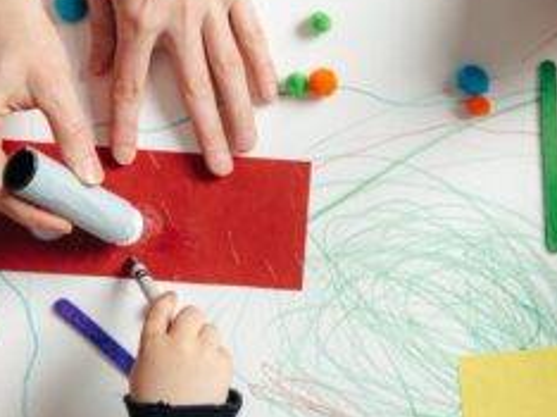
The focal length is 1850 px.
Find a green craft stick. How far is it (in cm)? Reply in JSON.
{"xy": [551, 153], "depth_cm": 109.1}
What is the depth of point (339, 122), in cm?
109.5
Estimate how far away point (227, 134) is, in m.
1.09
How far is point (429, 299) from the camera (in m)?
1.07
